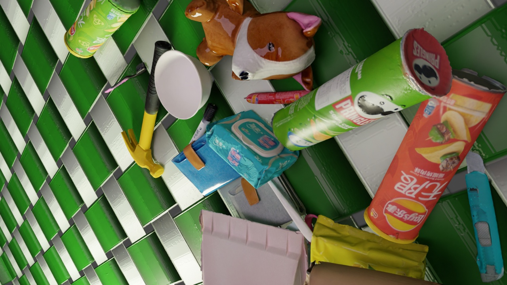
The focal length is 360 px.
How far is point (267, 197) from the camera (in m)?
0.62
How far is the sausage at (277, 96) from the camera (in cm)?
56.1
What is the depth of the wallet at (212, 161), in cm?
68.7
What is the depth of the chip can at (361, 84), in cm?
44.4
